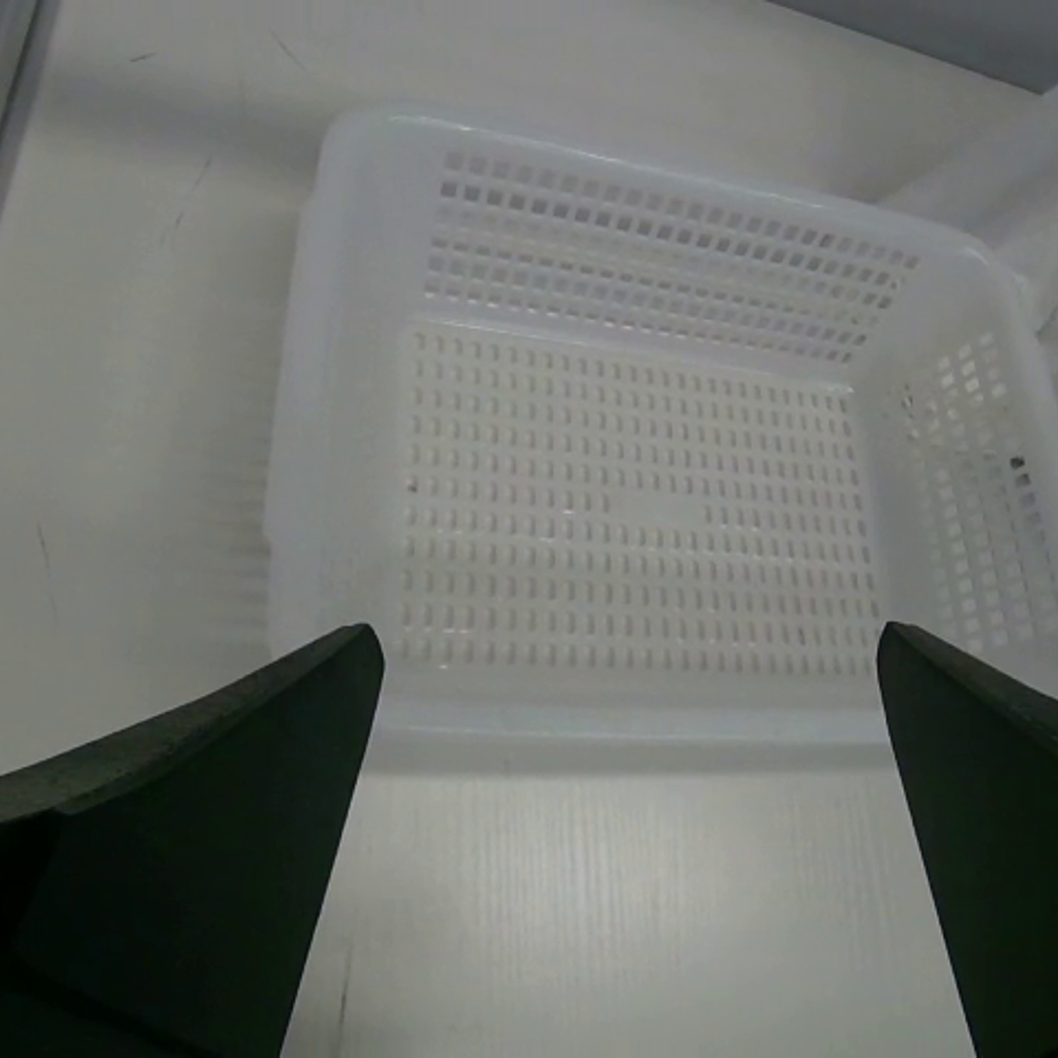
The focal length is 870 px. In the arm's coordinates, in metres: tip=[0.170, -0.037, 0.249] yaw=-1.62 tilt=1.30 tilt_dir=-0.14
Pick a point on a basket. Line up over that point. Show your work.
Basket: pixel (633, 435)
Where the gripper would land: (453, 796)
Error right in the image ≈ 0.077 m
Error up in the image ≈ 0.185 m
Image right, in the arm's axes = (cos(yaw), sin(yaw)) = (cos(-1.62), sin(-1.62)) = (-0.049, -0.999)
Image up, in the arm's axes = (-sin(yaw), cos(yaw)) = (0.999, -0.049)
Move = error right · image right + error up · image up = 0.077 · (-0.049, -0.999) + 0.185 · (0.999, -0.049) = (0.181, -0.086) m
New position = tip + move = (0.170, -0.037) + (0.181, -0.086) = (0.351, -0.123) m
Length of the move = √(0.181² + (-0.086)²) = 0.200 m
Lined up to begin with (within 0.02 m)? 0.200 ≥ 0.02, so no
